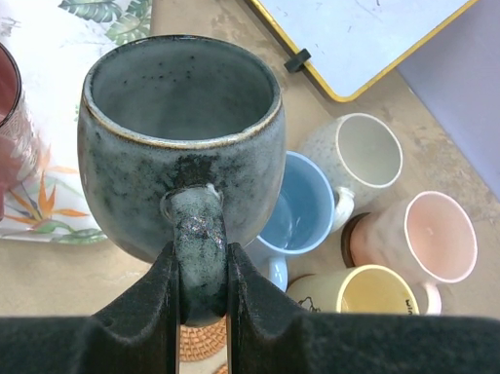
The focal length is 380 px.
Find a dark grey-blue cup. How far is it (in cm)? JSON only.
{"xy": [180, 130], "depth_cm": 20.1}
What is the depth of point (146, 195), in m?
0.140
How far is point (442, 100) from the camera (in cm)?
54.3
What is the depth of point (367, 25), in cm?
44.4
